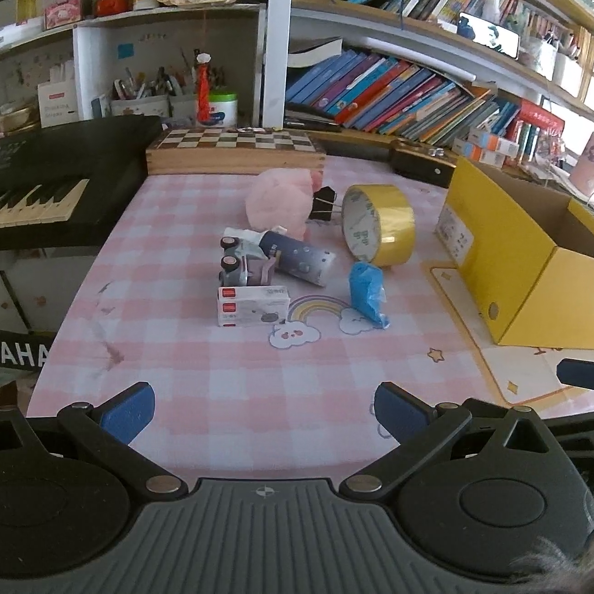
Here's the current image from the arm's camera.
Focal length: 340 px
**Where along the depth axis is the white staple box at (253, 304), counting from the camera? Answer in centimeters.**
26.4

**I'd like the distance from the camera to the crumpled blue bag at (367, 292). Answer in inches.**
10.9

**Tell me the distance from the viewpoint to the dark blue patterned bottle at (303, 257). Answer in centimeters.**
30.6

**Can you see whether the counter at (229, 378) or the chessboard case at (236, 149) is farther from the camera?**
chessboard case

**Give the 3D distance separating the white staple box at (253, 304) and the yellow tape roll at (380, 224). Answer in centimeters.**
13.9

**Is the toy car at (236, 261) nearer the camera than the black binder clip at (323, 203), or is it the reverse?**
toy car

